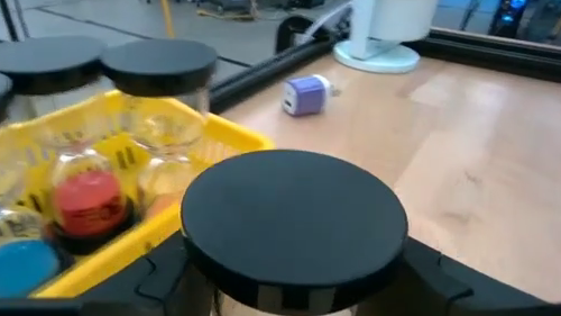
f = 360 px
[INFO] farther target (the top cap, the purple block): the purple block
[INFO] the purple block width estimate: 44 mm
